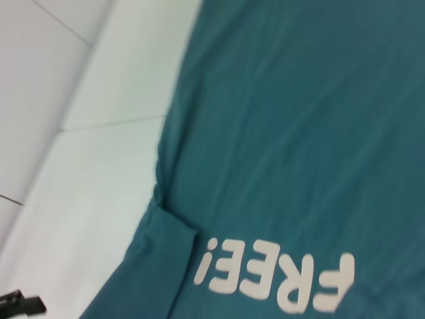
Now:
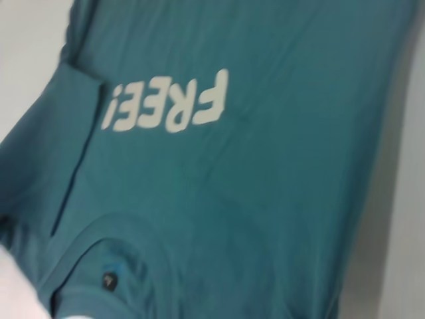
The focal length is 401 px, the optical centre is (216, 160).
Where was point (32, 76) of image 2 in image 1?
[91, 240]
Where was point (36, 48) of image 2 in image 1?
[97, 208]
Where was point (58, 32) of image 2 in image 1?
[124, 199]
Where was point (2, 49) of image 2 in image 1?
[56, 192]
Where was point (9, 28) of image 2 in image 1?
[65, 170]
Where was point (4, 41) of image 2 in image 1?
[59, 183]
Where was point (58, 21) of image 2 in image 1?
[125, 186]
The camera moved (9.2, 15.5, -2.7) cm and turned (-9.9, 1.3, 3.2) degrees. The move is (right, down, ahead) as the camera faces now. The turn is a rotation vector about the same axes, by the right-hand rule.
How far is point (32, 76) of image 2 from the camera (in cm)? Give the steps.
In image 1: (91, 240)
Lens distortion: small
With the camera's turn undone = (91, 240) rotated by (9.9, -1.3, -3.2) degrees = (86, 177)
Parallax in y = 177 - 76 = 101 px
Pixels from centre = 177 - 160 = 17 px
Depth = (focal length * move down - pixels from centre * move ahead) / parallax = (401 * 15.5 - 17 * (-2.7)) / 101 = (6215.5 - (-45.9)) / 101 = 6261.4 / 101 = 62.0 cm
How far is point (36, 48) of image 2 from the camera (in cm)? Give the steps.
In image 1: (97, 208)
Lens distortion: small
With the camera's turn undone = (97, 208) rotated by (9.9, -1.3, -3.2) degrees = (89, 145)
Parallax in y = 145 - 48 = 97 px
Pixels from centre = 145 - 160 = -15 px
Depth = (focal length * move down - pixels from centre * move ahead) / parallax = (401 * 15.5 - (-15) * (-2.7)) / 97 = (6215.5 - 40.5) / 97 = 6175 / 97 = 63.7 cm
